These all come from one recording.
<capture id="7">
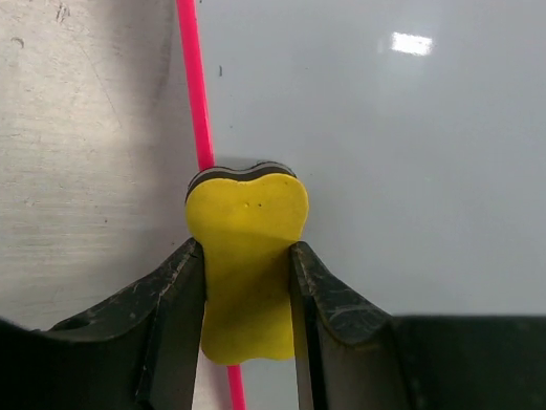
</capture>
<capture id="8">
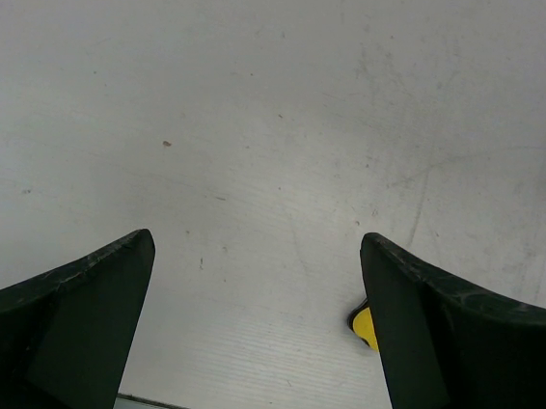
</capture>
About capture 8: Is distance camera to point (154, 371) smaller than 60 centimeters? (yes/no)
Yes.
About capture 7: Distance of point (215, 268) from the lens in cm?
Roughly 13.6 centimeters.
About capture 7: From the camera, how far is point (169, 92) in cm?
17.7 centimeters, roughly.
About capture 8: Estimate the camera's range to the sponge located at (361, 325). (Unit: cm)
It's about 32.4 centimeters away.
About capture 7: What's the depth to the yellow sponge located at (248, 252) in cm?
Its depth is about 13.5 centimeters.
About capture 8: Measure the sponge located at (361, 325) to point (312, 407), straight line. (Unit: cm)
Around 8.3 centimeters.
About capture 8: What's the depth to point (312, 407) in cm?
The depth is 32.7 centimeters.
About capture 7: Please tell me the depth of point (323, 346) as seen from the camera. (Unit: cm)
Point (323, 346) sits about 7.0 centimeters away.
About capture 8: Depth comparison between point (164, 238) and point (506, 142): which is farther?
I think point (506, 142).
